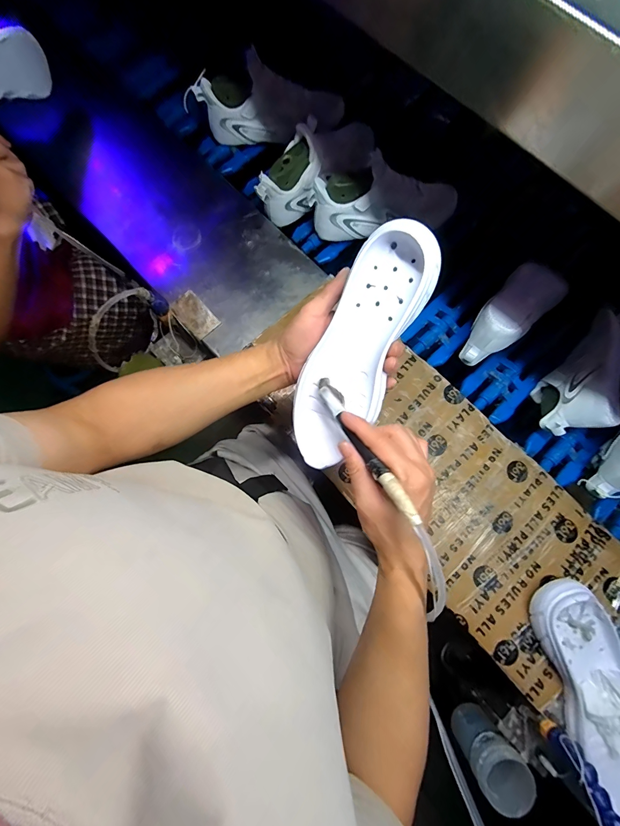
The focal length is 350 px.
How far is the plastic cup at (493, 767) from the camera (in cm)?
54.0
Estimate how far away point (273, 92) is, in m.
0.617
